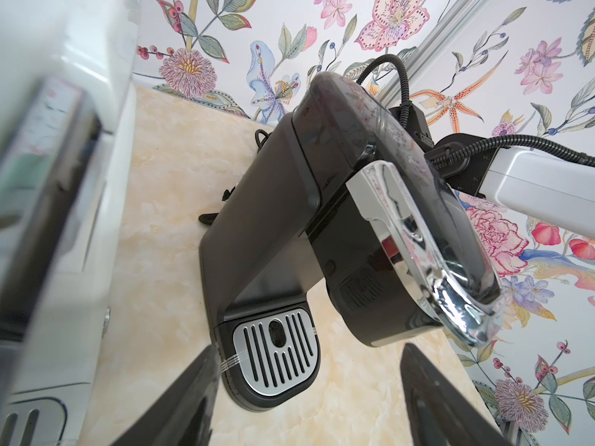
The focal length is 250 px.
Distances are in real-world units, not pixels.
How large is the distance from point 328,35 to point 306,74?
8.1 cm

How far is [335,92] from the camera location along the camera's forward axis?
0.170 m

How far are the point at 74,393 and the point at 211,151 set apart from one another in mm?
320

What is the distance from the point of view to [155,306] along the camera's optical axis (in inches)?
9.93

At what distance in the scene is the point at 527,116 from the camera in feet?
1.540

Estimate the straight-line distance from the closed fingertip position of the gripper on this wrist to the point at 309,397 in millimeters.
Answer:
237

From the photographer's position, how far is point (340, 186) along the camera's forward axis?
0.513ft

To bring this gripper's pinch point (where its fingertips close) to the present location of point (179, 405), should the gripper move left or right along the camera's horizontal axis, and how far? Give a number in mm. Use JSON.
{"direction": "left", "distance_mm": 37}

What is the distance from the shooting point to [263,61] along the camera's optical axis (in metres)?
0.476

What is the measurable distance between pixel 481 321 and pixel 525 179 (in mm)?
196

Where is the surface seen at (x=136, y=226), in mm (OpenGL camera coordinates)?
(-175, -3, -284)

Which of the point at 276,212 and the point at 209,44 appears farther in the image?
the point at 209,44

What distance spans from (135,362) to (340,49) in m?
0.587

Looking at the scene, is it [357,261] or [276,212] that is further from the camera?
[276,212]

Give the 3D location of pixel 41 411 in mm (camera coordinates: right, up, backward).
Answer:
(-159, -111, -169)

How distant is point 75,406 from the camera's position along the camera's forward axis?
0.180m

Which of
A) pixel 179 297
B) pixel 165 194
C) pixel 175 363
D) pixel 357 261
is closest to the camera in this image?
pixel 357 261

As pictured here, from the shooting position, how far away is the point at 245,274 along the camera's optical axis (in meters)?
0.227

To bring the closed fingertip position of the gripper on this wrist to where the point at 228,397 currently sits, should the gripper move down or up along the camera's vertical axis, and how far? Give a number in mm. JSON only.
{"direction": "down", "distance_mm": 106}

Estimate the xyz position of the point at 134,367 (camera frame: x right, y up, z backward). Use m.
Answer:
(-0.135, -0.112, -0.219)

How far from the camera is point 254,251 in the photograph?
0.718 feet

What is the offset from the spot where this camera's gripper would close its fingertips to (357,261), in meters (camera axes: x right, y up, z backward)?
(0.033, 0.025, -0.061)

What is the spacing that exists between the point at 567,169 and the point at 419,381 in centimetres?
26.3

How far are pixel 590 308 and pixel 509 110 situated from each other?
376 mm

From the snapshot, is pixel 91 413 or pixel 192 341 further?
pixel 192 341

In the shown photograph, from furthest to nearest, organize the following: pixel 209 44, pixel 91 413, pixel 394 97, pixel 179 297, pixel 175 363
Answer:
pixel 394 97 → pixel 209 44 → pixel 179 297 → pixel 175 363 → pixel 91 413

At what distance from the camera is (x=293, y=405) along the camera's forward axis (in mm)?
274
